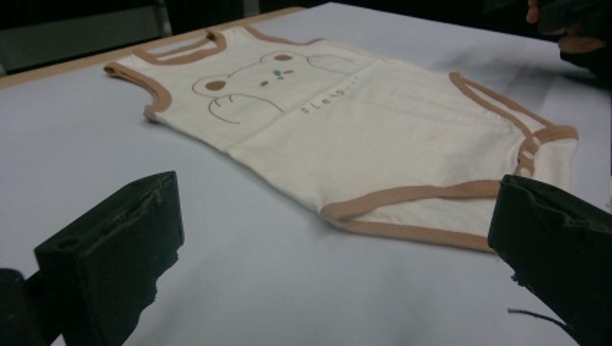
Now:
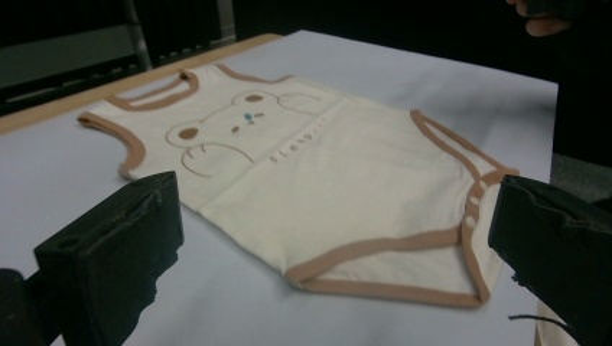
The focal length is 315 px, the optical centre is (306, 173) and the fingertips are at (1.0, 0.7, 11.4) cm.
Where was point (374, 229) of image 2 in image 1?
[416, 177]
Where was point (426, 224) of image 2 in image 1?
[475, 174]
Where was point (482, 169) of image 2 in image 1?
[533, 127]
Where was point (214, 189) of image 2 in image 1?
[242, 133]
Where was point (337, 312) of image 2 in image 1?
[378, 253]
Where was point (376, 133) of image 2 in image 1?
[413, 91]
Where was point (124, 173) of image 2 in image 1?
[151, 116]
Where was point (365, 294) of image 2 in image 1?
[410, 238]
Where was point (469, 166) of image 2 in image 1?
[519, 124]
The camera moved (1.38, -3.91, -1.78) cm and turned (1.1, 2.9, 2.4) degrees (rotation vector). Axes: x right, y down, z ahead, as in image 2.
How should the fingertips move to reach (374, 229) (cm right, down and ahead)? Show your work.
Match in image 1: (416, 177)
Lens distortion: small
Without the rotation = (416, 177) rotated by (-1.1, -2.9, -2.4) degrees = (399, 179)
Parallax in y = 179 - 229 = -50 px
Pixels from centre = 179 - 173 = 6 px
Depth = (focal length × move down - pixels from centre × move ahead) / parallax = (315 × (-3.91) - 6 × (-1.78)) / (-50) = (-1231.65 - (-10.68)) / (-50) = -1220.97 / (-50) = 24.4 cm
Right of the camera = (x - centre x) × depth / focal length = (374 - 306) × 24.4 / 315 = 5.3 cm
Down from the camera = (y - centre y) × depth / focal length = (229 - 173) × 24.4 / 315 = 4.3 cm
Offset = (right, down, depth) - fingertips = (5.3, 4.3, 24.4) - (1.0, 0.7, 11.4) = (4.3, 3.6, 13.0) cm
Would closing now pinch that exact spot? no
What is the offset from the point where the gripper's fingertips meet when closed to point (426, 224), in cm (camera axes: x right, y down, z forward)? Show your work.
Match in image 1: (475, 174)
Lens distortion: small
Without the rotation = (475, 174) rotated by (-1.1, -2.9, -2.4) degrees = (455, 173)
Parallax in y = 173 - 224 = -51 px
Pixels from centre = 173 - 173 = 0 px
Depth = (focal length × move down - pixels from centre × move ahead) / parallax = (315 × (-3.91) - 0 × (-1.78)) / (-51) = (-1231.65 - 0) / (-51) = -1231.65 / (-51) = 24.2 cm
Right of the camera = (x - centre x) × depth / focal length = (426 - 306) × 24.2 / 315 = 9.2 cm
Down from the camera = (y - centre y) × depth / focal length = (224 - 173) × 24.2 / 315 = 3.9 cm
Offset = (right, down, depth) - fingertips = (9.2, 3.9, 24.2) - (1.0, 0.7, 11.4) = (8.2, 3.2, 12.8) cm
Would closing now pinch that exact spot? no
